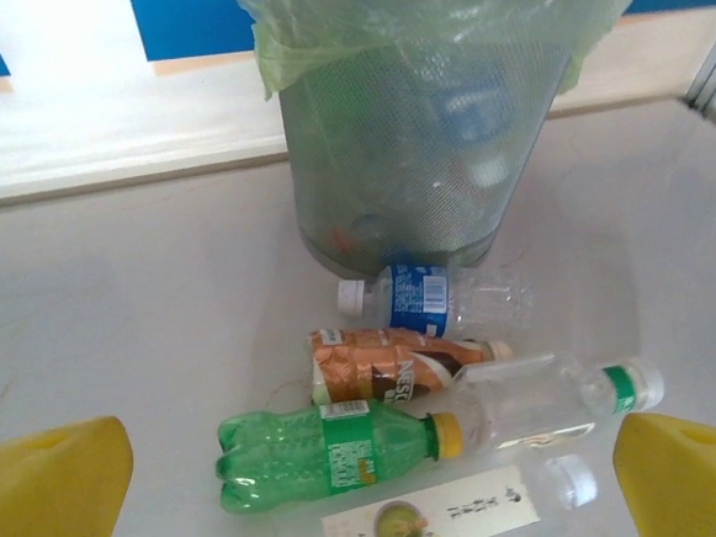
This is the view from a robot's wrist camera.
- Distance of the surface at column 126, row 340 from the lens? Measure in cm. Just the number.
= 42
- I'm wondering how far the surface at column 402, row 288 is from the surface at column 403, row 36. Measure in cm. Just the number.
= 19
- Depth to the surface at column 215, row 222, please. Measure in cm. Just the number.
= 52
